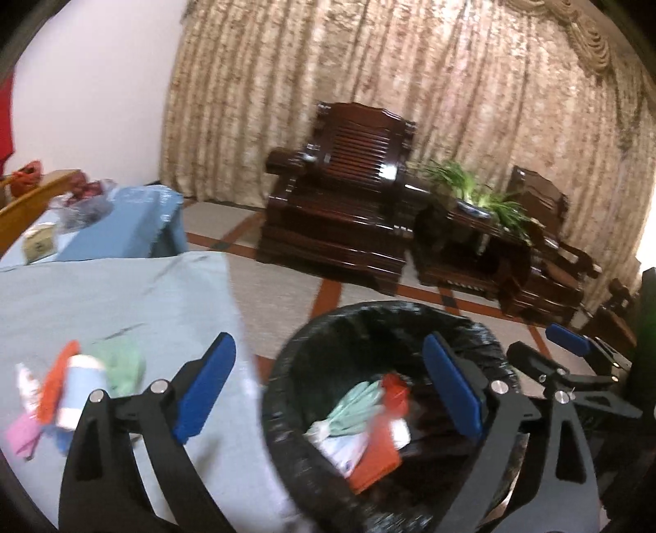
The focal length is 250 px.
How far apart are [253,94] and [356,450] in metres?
2.313

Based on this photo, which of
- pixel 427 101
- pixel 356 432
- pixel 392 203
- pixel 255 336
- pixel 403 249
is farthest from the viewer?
pixel 427 101

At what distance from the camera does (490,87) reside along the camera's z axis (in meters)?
1.308

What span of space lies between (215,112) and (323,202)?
56.75 inches

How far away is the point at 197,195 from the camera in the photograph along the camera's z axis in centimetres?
211.7

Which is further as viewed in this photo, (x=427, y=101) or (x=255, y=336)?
(x=427, y=101)

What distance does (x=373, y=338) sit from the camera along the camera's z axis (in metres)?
0.389

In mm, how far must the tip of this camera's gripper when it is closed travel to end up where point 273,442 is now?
136

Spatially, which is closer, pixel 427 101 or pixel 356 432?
pixel 356 432

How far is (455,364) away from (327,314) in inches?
10.76

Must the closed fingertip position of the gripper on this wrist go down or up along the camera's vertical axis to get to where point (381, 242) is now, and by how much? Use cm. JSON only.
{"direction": "up", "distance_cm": 17.3}

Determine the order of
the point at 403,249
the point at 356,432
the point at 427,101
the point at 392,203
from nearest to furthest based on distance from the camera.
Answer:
the point at 356,432, the point at 403,249, the point at 392,203, the point at 427,101

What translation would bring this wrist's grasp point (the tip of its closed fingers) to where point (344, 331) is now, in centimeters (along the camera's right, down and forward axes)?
(2.1, 5.6, 23.2)

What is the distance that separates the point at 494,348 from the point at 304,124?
1.965 metres

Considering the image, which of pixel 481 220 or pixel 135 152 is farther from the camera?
pixel 135 152

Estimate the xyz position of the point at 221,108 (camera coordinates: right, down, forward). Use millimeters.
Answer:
(-954, -1407, 1727)

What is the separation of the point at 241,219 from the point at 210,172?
0.639m

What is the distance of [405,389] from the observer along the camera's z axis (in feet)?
1.126

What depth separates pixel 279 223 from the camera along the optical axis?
1.296m

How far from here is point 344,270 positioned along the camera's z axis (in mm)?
1510

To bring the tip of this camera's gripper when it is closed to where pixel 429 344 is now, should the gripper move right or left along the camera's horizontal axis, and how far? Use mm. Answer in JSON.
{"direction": "right", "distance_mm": 44}

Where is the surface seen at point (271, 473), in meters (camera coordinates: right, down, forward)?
(-0.053, 0.182, 0.166)

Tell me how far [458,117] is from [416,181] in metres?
0.987

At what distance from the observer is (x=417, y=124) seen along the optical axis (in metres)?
1.616

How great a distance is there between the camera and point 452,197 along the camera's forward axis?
1.454 m

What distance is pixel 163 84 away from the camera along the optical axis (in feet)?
4.956

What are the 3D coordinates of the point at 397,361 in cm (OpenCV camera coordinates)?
(11.6, 15.8, 40.5)
